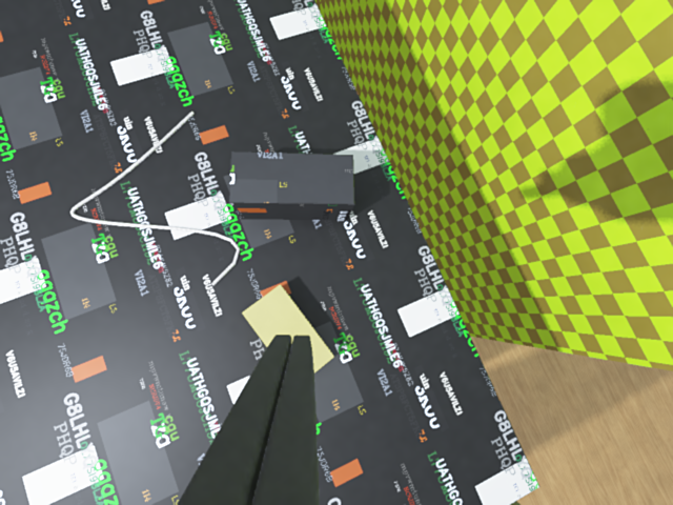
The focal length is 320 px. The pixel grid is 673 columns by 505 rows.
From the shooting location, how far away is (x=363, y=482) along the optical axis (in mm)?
311

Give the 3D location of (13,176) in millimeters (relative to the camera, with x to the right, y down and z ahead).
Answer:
(-330, -78, 329)

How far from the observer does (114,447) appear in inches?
11.67

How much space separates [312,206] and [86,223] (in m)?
0.233

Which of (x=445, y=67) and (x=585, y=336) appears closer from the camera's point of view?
(x=585, y=336)

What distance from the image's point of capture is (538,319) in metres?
0.646

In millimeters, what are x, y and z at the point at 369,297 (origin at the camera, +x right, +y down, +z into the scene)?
(35, 47, 342)

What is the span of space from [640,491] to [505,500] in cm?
108.8

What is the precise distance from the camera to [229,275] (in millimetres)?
332

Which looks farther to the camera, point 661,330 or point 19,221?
point 661,330

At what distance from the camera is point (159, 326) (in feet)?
1.042

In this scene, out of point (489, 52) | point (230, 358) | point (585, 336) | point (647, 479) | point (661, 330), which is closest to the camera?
point (230, 358)

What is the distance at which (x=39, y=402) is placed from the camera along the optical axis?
0.297 m

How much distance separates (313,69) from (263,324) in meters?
0.297

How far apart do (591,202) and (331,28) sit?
0.986m

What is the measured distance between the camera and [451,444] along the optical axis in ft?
1.064

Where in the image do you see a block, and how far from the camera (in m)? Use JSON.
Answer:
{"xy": [285, 321], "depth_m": 0.308}

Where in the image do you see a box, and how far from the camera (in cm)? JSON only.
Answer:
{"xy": [291, 185], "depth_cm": 29.6}

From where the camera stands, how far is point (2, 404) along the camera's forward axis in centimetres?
29.4
